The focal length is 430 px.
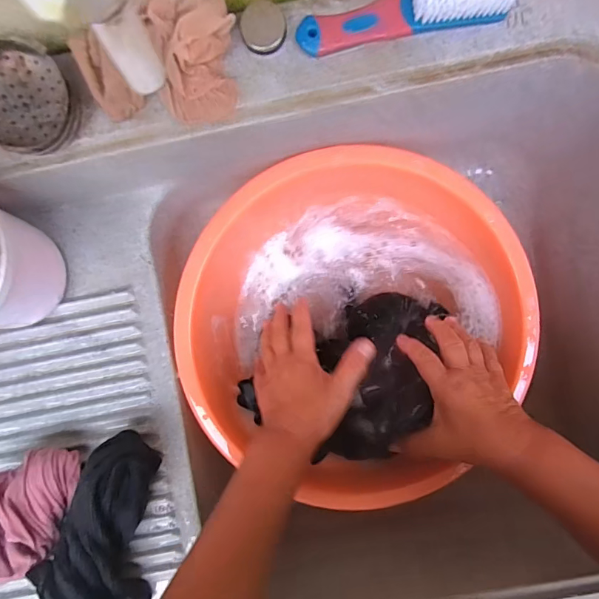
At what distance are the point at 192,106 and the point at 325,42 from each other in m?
0.113

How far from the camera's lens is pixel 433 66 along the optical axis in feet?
1.183

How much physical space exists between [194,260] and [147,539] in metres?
0.288

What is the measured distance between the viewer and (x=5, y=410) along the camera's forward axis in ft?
1.431

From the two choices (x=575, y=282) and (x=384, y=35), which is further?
(x=575, y=282)

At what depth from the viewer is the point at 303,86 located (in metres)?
0.368

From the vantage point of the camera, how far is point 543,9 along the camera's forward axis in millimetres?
355

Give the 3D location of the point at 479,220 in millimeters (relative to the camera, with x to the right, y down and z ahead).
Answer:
(183, -76, 440)

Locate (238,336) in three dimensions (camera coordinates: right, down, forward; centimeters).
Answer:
(-7.5, 5.1, 53.5)

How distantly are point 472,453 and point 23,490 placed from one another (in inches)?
16.00

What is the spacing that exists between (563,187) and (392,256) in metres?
0.188

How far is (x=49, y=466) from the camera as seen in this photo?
38.5 cm

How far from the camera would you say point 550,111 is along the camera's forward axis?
0.429 m

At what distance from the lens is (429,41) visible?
357 mm

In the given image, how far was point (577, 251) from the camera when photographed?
1.468 ft

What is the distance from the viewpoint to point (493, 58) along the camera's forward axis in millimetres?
361

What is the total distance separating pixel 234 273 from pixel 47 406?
0.239 m

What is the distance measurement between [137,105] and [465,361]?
0.360 m

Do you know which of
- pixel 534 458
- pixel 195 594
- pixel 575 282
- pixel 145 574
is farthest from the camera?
pixel 575 282

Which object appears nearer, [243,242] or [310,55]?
[310,55]

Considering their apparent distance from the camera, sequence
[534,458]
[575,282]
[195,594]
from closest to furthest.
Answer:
[195,594] → [534,458] → [575,282]

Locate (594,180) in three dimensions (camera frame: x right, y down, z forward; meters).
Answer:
(0.279, -0.107, 0.412)

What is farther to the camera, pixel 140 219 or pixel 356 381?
pixel 140 219
